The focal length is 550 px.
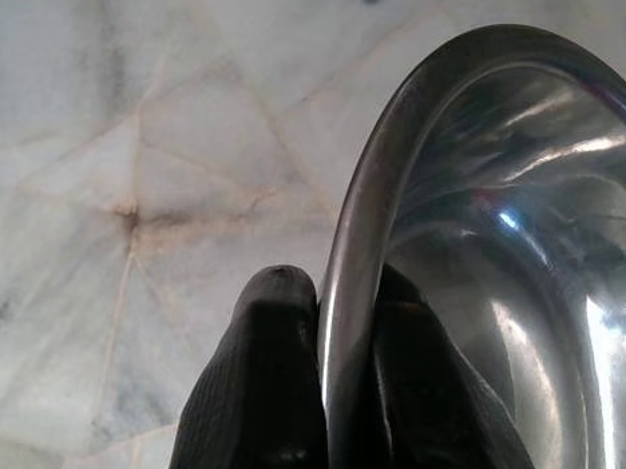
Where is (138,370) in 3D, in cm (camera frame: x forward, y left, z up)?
(68.9, 22.7, -17.8)

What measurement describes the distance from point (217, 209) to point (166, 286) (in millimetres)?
122

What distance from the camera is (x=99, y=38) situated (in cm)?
77.3

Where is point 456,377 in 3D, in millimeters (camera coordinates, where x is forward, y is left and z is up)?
(63, -17, -17)

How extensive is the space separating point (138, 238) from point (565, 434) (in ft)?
2.064

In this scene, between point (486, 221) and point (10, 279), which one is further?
point (10, 279)

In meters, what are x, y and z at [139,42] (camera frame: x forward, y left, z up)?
(0.765, 0.246, 0.273)

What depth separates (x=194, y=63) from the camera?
751 millimetres

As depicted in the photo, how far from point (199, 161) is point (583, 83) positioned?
0.628 m

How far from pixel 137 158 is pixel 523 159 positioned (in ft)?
2.139

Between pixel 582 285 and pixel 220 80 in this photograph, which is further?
pixel 220 80

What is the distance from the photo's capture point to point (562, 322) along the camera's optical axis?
174mm

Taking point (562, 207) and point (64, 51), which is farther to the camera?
point (64, 51)

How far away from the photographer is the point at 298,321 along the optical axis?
6.9 cm

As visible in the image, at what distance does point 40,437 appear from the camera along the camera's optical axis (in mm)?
684

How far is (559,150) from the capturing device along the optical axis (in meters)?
0.159

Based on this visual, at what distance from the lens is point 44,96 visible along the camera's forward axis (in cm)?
76.5

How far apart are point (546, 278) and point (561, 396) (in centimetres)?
3.7

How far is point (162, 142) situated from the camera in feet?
2.403

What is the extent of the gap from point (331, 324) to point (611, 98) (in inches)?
4.68

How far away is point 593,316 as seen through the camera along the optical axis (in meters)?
0.174
